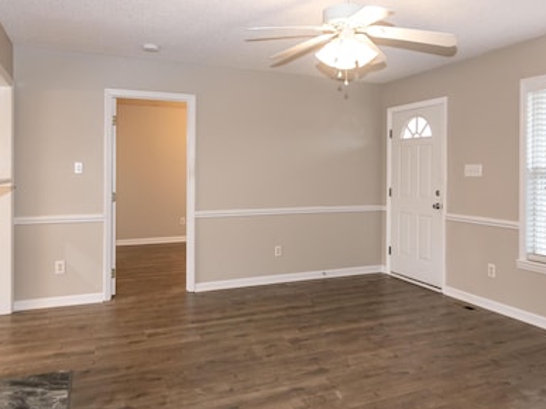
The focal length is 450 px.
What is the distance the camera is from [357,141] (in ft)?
18.6

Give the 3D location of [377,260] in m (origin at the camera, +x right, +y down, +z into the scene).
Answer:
(1.39, 0.73, 5.85)

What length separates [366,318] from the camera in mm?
4040

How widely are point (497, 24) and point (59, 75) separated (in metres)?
3.96

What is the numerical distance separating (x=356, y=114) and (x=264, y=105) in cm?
126

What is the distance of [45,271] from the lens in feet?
14.5

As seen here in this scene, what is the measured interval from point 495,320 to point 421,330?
30.7 inches

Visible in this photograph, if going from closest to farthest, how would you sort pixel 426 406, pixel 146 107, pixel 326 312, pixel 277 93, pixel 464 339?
pixel 426 406
pixel 464 339
pixel 326 312
pixel 277 93
pixel 146 107

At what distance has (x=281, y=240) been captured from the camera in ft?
17.5

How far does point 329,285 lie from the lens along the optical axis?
5167 millimetres

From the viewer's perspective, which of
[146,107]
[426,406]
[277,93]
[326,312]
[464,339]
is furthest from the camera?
[146,107]

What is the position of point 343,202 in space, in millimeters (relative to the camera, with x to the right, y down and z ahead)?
(907, -32, 5642)

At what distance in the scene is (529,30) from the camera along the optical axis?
11.4ft

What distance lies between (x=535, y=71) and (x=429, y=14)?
49.3 inches

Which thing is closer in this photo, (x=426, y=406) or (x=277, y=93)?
(x=426, y=406)

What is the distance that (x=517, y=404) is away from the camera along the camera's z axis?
2.53 m

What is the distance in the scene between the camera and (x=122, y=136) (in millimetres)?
7910

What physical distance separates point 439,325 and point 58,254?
3.62m

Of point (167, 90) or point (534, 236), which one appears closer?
point (534, 236)

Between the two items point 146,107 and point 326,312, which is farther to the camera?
point 146,107

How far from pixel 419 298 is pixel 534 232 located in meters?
1.32

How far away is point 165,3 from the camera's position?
3.12 meters

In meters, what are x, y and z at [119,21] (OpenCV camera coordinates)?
(-1.20, -1.44, 3.52)
